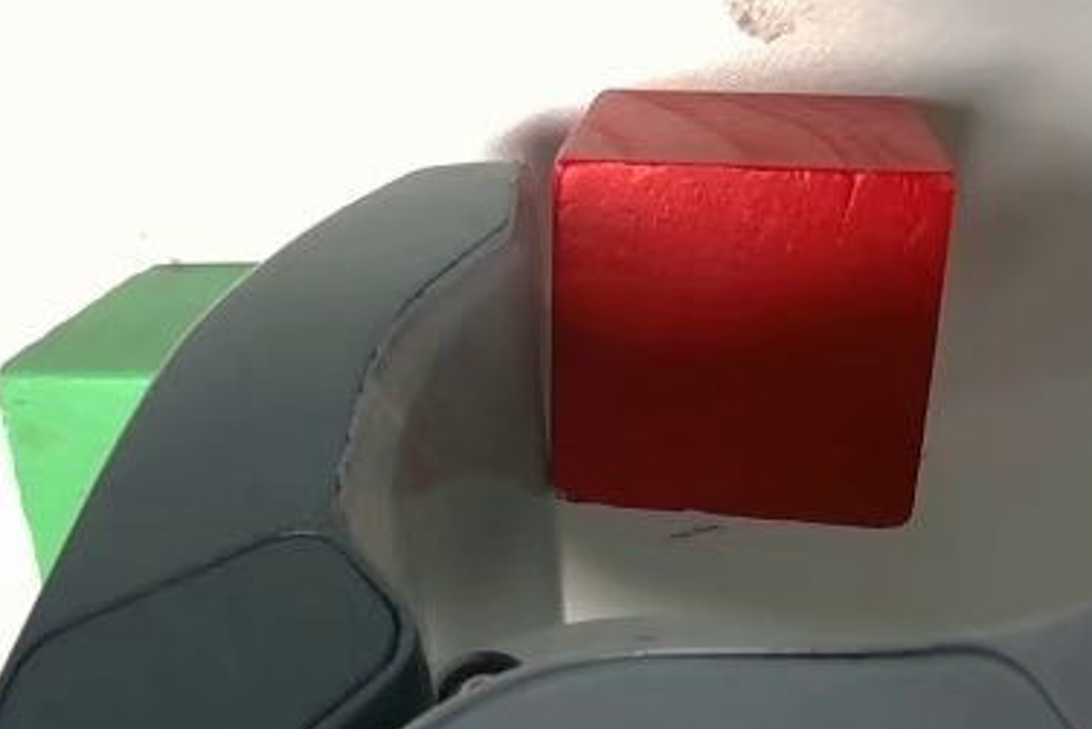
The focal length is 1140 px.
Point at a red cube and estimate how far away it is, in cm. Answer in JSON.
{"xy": [747, 259], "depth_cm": 11.6}
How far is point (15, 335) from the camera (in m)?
0.181
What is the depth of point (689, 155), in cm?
11.8
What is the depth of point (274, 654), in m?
0.067
